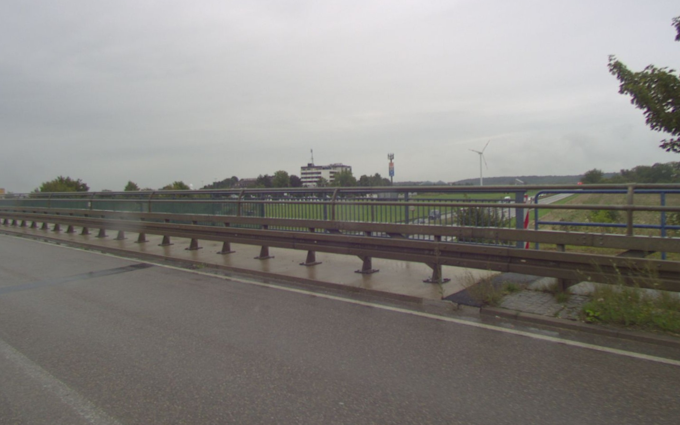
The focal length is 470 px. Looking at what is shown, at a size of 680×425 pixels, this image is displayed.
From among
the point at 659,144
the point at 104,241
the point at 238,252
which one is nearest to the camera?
the point at 238,252

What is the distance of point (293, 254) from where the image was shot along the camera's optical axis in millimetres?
9805

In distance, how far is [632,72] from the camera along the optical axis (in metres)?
12.4

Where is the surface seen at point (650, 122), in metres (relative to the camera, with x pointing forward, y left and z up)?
(11.70, -7.76, 2.19)

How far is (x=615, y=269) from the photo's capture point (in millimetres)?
5236

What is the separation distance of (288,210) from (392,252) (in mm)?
6321

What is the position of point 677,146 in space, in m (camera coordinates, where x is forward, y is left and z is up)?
(12.08, -8.69, 1.65)

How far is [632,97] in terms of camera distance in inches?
444

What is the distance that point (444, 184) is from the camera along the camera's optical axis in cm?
709

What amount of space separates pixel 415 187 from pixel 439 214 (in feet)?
8.83

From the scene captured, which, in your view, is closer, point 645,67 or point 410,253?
point 410,253

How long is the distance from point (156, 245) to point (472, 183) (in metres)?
8.89

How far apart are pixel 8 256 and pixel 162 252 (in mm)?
3967

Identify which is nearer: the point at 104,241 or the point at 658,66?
the point at 658,66

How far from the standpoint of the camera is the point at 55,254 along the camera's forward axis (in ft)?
39.3

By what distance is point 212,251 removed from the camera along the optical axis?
10842mm

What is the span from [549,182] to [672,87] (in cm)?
771

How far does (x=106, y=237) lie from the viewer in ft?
48.9

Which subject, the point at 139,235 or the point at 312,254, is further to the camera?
the point at 139,235

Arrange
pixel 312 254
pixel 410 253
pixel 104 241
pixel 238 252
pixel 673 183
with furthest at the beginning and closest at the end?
pixel 104 241, pixel 238 252, pixel 312 254, pixel 410 253, pixel 673 183

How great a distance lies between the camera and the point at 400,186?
24.8ft

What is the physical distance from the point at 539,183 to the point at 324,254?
15.1 feet

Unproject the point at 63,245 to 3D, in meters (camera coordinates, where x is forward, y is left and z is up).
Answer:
(13.98, 8.08, -0.94)
